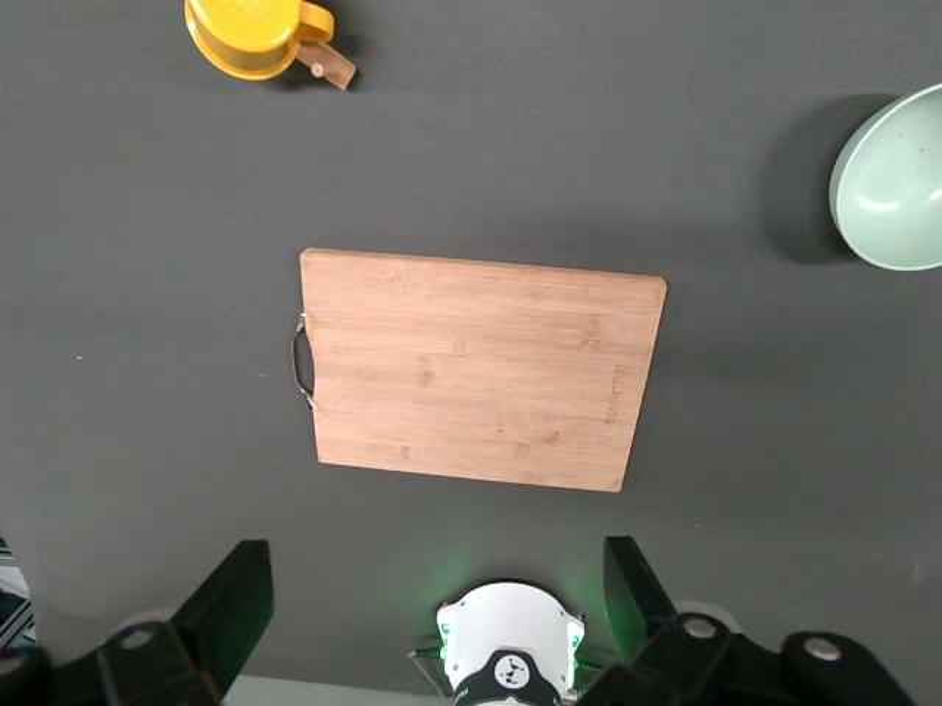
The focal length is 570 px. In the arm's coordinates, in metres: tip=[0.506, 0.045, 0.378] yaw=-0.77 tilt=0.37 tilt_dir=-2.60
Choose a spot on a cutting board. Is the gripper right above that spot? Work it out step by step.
Cutting board: pixel (489, 371)
Where the gripper would land: (502, 243)
Offset right in the picture ≈ -0.013 m
Offset up in the picture ≈ -0.123 m
Picture right, in the arm's axes = (cos(yaw), sin(yaw)) = (cos(-0.77), sin(-0.77)) = (0.718, -0.696)
Picture up, in the arm's axes = (-sin(yaw), cos(yaw)) = (0.696, 0.718)
Move = offset right · picture right + offset up · picture up = -0.013 · (0.718, -0.696) + (-0.123) · (0.696, 0.718) = (-0.095, -0.079) m
Target = tip + move = (0.506, 0.045) + (-0.095, -0.079) = (0.411, -0.034) m
Length of the move = √((-0.095)² + (-0.079)²) = 0.124 m
Lined up (within 0.02 m)? 0.124 ≥ 0.02, so no
